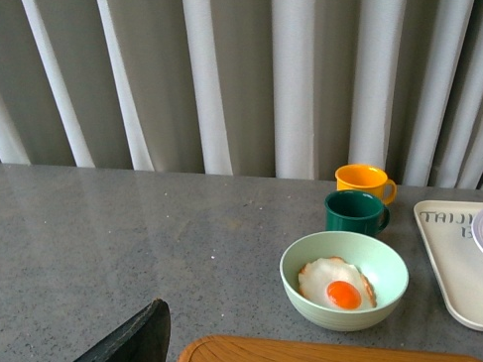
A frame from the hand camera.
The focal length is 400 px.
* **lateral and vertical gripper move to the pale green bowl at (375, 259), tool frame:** right: 88 millimetres, down: 182 millimetres
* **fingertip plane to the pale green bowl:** 293 millimetres
